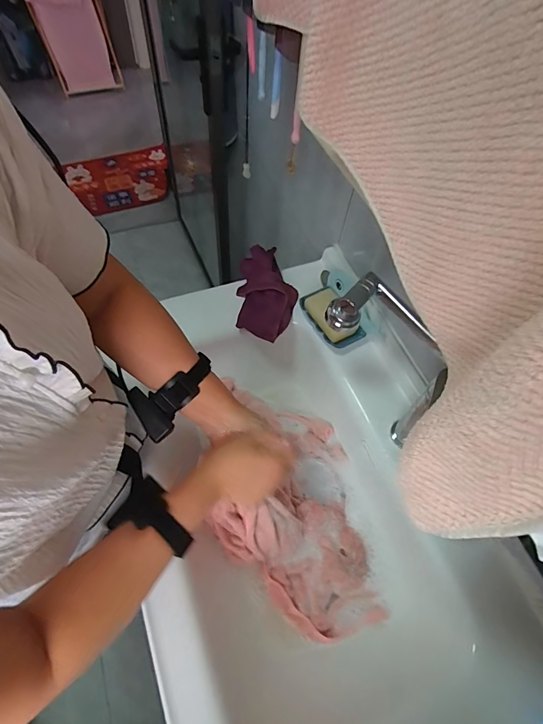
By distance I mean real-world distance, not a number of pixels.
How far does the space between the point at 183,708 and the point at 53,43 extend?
279.4 cm

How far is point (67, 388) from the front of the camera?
282 mm

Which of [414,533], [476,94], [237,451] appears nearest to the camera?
[476,94]

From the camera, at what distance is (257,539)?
58.4 cm

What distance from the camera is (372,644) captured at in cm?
56.1

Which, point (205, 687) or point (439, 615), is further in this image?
point (439, 615)

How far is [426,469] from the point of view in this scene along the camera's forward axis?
0.903 feet

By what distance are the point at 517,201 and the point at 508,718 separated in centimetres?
58.3

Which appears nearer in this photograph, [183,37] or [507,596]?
[507,596]

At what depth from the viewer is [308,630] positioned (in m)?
0.586

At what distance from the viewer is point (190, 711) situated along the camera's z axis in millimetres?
449

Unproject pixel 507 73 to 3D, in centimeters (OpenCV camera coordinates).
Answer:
(13.2, -16.1, 21.6)

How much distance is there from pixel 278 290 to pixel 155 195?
5.071 ft

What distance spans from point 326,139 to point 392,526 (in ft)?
1.832

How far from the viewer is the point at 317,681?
0.524m

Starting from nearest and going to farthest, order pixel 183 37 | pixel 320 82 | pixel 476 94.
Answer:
1. pixel 476 94
2. pixel 320 82
3. pixel 183 37

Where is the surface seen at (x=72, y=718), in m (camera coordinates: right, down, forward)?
(-0.531, 0.950, 1.030)

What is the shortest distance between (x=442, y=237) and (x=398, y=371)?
1.288ft

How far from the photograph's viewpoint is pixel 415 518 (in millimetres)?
297

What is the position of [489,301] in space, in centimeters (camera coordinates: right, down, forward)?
(15.3, -4.3, 27.2)

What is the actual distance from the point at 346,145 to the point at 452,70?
12.1 cm

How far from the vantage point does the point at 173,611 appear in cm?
49.7

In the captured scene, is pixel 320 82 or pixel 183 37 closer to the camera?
pixel 320 82
